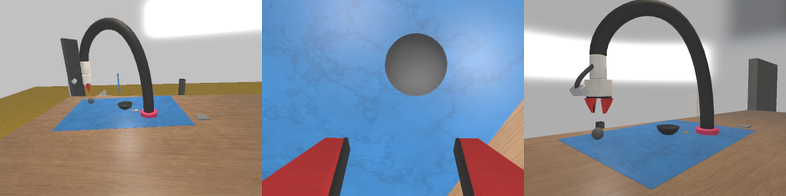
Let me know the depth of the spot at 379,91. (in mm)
188
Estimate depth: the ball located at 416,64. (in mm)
130
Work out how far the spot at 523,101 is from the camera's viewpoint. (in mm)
188
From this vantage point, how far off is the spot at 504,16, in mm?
147
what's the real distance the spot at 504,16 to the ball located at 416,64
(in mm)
71
